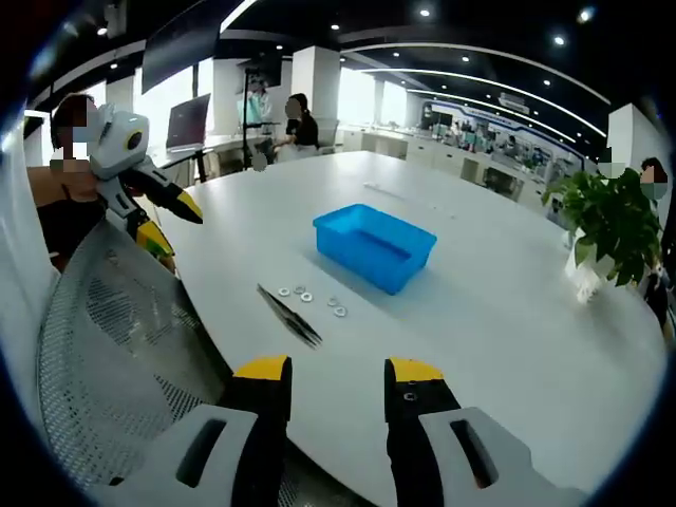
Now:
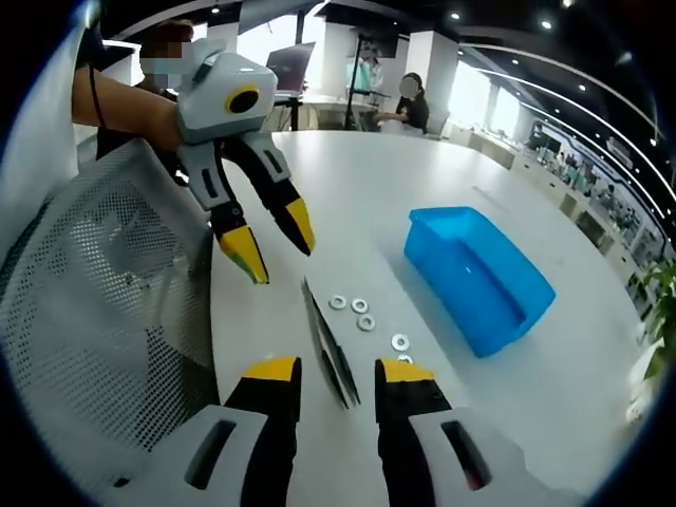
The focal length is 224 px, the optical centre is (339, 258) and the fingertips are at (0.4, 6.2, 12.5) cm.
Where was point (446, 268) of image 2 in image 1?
[349, 250]
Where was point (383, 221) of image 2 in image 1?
[296, 233]
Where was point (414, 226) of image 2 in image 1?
[318, 230]
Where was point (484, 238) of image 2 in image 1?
[375, 221]
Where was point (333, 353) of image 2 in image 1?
[293, 317]
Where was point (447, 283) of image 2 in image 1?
[352, 259]
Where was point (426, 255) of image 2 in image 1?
[331, 246]
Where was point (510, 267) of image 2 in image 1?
[398, 234]
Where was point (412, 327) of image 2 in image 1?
[337, 291]
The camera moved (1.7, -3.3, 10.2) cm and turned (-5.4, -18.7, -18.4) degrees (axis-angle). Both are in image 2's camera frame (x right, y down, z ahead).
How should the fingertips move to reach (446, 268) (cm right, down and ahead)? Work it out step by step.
In image 1: (349, 250)
Lens distortion: too large to triangulate
Estimated depth ≈ 19.4 cm
Right of the camera ≈ 10.0 cm
Down from the camera ≈ 1.0 cm
Offset = (right, down, depth) - fingertips = (10.0, 1.0, 19.4) - (0.4, 6.2, 12.5) = (9.6, -5.2, 6.9) cm
Between the fingers? no
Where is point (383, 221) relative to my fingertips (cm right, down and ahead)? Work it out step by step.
In image 1: (296, 233)
Lens distortion: too large to triangulate
Estimated depth ≈ 30.2 cm
Right of the camera ≈ 6.1 cm
Down from the camera ≈ -5.2 cm
Offset = (right, down, depth) - fingertips = (6.1, -5.2, 30.2) - (0.4, 6.2, 12.5) = (5.7, -11.4, 17.7) cm
Between the fingers? no
